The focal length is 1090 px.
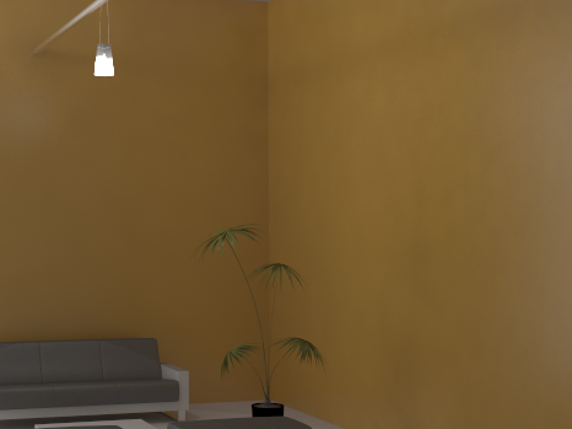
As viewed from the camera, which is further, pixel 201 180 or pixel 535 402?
pixel 201 180

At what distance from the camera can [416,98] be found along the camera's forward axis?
9508 millimetres

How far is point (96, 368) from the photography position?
11082 millimetres

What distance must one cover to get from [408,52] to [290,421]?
10.9ft

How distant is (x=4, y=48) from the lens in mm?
11178

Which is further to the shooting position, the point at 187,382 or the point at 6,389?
the point at 187,382

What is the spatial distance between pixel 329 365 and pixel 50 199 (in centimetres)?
335

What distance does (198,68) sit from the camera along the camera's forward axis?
12.1m

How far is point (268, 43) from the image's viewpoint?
12.4 metres

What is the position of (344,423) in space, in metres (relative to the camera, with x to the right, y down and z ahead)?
(0.54, 2.00, 10.76)

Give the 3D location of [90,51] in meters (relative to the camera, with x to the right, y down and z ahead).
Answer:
(-2.11, -1.76, 11.56)

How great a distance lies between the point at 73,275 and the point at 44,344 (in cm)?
86

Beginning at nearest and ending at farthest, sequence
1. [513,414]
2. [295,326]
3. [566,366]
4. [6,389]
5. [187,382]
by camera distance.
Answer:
1. [566,366]
2. [513,414]
3. [6,389]
4. [187,382]
5. [295,326]

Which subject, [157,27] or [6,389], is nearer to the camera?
[6,389]

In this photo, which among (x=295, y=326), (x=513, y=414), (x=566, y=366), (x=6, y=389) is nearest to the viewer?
(x=566, y=366)

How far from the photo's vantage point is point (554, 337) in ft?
25.9

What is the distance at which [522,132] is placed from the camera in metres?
8.18

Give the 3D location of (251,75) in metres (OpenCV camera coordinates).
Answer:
(-0.40, -1.57, 12.34)

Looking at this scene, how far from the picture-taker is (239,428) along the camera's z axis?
8.35 metres

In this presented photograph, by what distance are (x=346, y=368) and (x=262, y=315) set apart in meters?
1.89

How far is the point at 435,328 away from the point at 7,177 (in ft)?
15.5

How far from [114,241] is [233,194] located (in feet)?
4.84

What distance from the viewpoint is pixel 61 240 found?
11.4 metres
